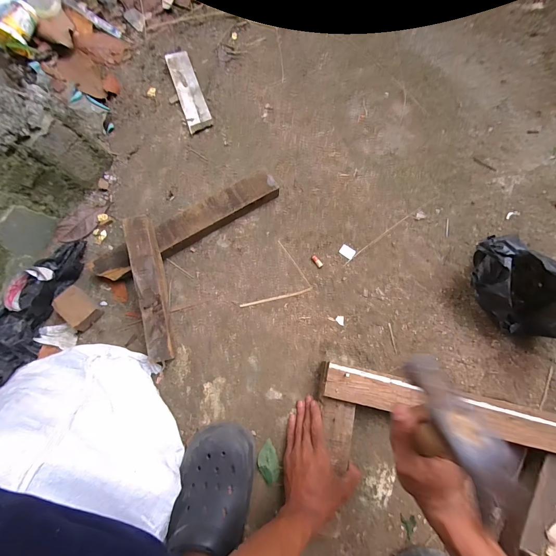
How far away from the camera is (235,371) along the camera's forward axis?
0.55 metres

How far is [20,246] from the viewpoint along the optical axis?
56.3cm

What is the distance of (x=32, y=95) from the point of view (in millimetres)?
506

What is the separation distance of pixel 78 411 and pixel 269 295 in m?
0.36

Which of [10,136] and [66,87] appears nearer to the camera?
[10,136]

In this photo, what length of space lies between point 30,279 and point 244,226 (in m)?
0.43

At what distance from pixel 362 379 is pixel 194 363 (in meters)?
0.30

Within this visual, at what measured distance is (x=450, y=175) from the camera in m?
0.65

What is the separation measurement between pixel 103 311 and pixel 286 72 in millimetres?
689

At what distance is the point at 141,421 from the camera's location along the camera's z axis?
0.48 meters

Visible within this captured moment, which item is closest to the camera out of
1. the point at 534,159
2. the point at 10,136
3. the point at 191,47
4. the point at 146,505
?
the point at 146,505

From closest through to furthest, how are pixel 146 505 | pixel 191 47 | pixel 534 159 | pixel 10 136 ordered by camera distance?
pixel 146 505
pixel 10 136
pixel 534 159
pixel 191 47

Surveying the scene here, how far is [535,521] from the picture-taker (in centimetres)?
46.0

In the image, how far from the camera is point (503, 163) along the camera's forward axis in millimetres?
675

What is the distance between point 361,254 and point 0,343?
0.67 metres

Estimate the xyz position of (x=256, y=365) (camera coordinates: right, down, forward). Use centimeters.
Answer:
(-4.1, 16.4, 55.5)

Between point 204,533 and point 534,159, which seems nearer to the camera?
point 204,533

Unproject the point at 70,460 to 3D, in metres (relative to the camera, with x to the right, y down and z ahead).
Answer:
(-0.268, 0.237, 0.382)

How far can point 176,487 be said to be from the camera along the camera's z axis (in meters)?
0.44

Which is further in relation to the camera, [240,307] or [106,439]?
[240,307]

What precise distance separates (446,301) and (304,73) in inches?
24.77

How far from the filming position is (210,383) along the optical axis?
21.55 inches

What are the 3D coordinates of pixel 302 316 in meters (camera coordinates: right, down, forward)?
(0.049, 0.076, 0.582)
